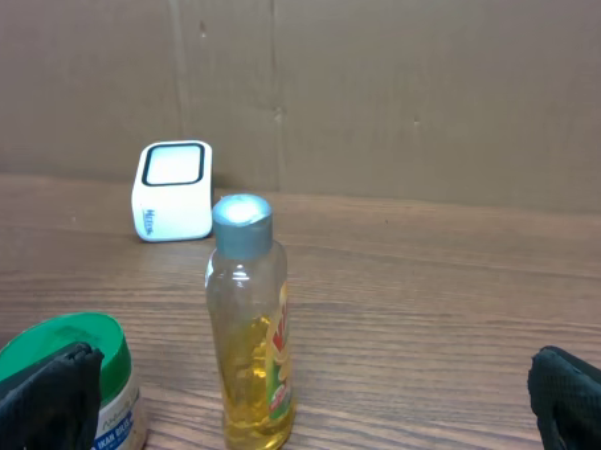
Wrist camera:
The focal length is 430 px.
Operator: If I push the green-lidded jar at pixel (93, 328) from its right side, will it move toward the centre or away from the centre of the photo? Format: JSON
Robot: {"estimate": "away from the centre"}
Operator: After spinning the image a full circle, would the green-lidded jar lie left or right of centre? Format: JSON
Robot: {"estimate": "left"}
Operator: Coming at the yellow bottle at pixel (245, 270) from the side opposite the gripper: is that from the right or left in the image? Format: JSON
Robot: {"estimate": "left"}
